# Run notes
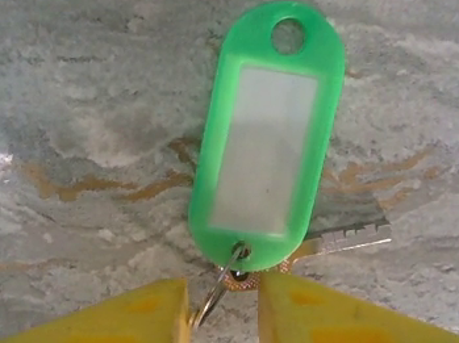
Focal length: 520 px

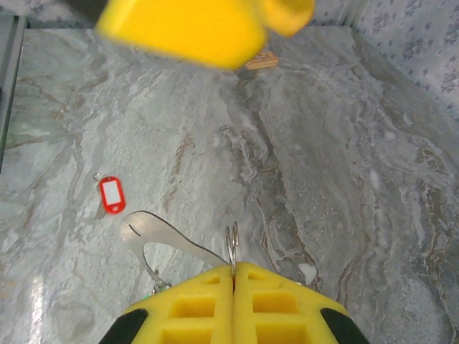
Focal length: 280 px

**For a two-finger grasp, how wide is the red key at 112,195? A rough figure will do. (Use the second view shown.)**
My estimate is 0.02 metres.

